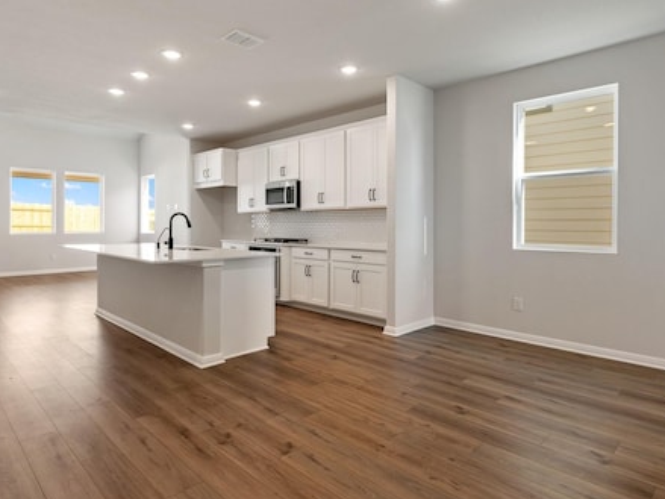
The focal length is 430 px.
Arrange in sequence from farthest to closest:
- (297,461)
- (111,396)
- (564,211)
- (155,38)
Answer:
1. (564,211)
2. (155,38)
3. (111,396)
4. (297,461)

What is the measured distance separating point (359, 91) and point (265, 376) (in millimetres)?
3291

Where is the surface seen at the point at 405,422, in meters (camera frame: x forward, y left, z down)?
(2.56, -0.42, 0.99)

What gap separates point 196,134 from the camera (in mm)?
7219

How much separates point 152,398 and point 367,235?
336cm

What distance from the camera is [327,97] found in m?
5.09

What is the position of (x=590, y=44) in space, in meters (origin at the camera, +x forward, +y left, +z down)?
(3.53, -2.14, -1.71)

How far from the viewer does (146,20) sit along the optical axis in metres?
3.07

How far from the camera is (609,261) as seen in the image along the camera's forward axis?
3.71m

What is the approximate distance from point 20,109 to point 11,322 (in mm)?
3000

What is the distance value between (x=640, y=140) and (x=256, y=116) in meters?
4.46

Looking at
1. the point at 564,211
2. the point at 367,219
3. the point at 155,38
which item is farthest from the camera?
the point at 367,219

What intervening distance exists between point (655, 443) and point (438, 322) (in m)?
2.56

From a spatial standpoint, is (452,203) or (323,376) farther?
(452,203)

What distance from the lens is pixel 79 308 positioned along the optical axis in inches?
218

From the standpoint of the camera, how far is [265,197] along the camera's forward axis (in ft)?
20.8

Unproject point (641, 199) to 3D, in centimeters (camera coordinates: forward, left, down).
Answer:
(352, -250, -41)

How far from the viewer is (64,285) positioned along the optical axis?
24.1ft

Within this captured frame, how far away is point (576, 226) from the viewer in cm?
396

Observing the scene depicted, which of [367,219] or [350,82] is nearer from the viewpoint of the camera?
[350,82]

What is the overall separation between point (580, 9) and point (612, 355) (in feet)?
9.00

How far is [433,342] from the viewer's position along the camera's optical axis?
4216 millimetres

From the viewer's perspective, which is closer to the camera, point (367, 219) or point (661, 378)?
point (661, 378)
